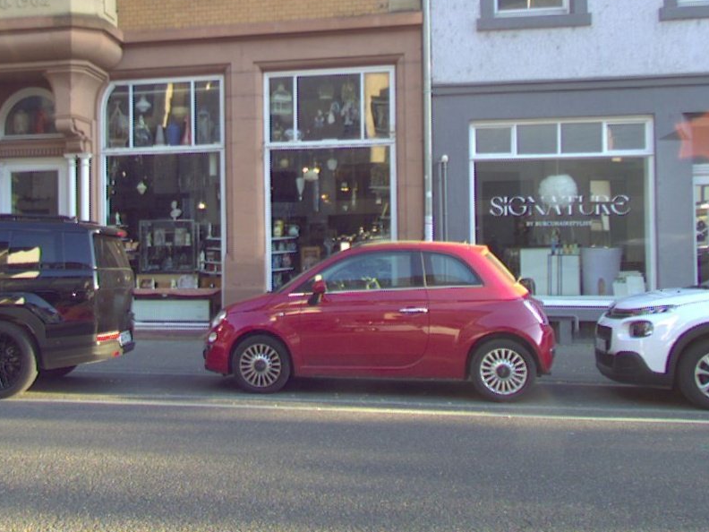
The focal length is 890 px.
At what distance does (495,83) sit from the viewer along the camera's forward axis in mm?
12678

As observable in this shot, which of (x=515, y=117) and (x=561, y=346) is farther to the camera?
(x=515, y=117)

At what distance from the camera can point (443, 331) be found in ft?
28.5

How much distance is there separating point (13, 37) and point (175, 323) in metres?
4.80

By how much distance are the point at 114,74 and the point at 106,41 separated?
893 millimetres

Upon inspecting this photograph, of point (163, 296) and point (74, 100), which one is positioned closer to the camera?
point (74, 100)

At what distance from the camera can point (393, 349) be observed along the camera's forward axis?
8.73 meters

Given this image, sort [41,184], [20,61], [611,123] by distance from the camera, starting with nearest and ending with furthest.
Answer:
[20,61], [611,123], [41,184]

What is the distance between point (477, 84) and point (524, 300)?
4763 millimetres

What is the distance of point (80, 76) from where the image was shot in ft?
39.9

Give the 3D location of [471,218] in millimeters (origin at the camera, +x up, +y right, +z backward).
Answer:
(649, 1561, -12784)

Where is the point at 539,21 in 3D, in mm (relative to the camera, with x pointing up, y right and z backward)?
(3247, 2464, -12680)

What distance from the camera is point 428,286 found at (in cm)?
886

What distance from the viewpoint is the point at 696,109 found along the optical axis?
1264 centimetres

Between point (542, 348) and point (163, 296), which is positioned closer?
point (542, 348)

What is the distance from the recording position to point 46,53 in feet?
38.7

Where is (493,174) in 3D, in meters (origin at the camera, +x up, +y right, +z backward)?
(1.75, 2.63, -18.08)

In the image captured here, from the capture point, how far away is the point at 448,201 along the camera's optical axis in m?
12.8

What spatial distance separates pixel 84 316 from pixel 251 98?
5.61 metres

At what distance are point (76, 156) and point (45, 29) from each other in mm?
1889

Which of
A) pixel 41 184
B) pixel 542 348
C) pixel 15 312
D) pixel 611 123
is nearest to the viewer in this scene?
pixel 15 312

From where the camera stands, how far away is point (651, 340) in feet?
28.2

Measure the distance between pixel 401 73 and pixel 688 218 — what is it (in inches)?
166
